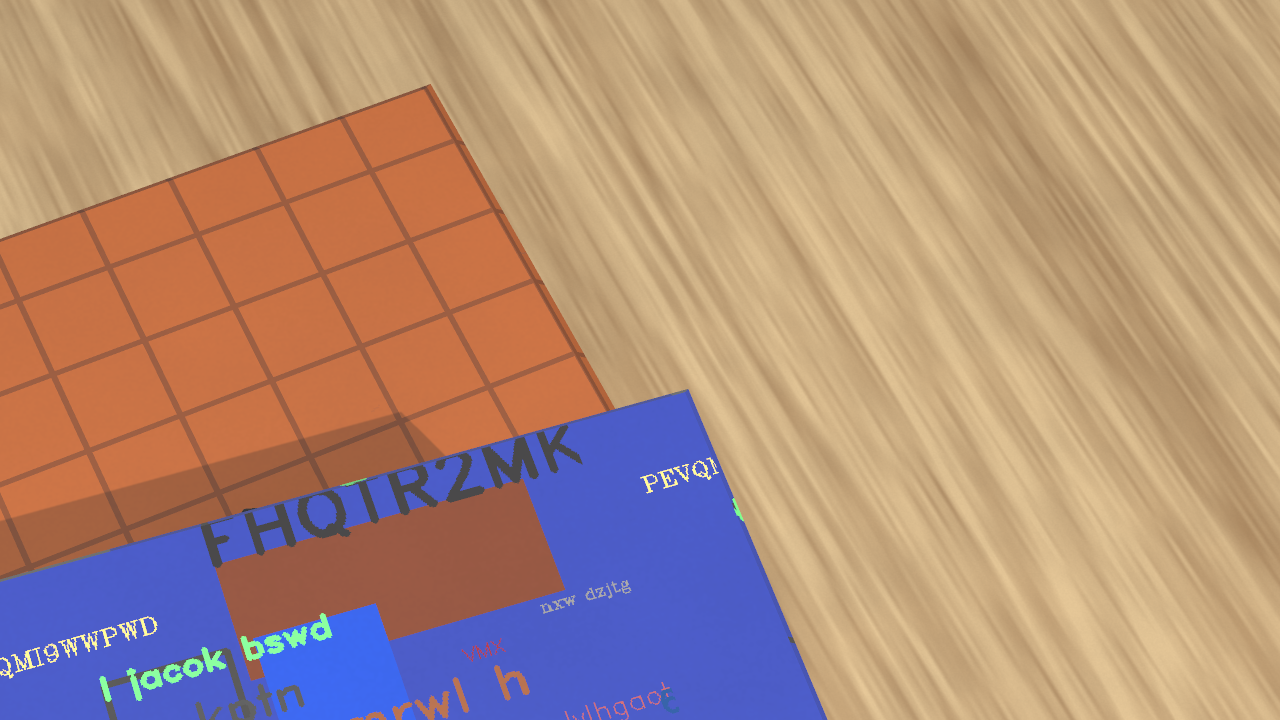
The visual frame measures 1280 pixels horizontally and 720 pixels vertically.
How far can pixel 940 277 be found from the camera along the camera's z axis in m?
1.298

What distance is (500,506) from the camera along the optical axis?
15.24 inches

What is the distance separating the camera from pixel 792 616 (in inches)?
47.57

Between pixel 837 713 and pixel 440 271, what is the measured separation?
0.710 m

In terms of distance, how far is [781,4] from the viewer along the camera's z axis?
137.2 centimetres

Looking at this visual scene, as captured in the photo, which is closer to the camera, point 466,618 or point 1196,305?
point 466,618

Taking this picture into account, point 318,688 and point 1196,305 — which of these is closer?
point 318,688

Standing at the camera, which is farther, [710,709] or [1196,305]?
[1196,305]

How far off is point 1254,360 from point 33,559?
0.887 m

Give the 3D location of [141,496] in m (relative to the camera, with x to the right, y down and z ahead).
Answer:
(-0.078, 0.021, 0.476)

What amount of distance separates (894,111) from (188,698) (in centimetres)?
99.8

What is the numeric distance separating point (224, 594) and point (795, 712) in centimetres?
7.2

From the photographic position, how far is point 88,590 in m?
0.378

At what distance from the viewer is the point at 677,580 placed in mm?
383

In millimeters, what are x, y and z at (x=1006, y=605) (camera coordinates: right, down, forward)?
(146, 98, 1216)

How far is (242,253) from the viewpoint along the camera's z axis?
1.645 feet

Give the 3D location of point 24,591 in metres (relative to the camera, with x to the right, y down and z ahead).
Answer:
(-0.076, 0.029, 0.377)

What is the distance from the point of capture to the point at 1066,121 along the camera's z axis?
1.345 m

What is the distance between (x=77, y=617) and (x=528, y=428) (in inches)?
4.88

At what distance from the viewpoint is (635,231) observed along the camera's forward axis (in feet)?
4.272
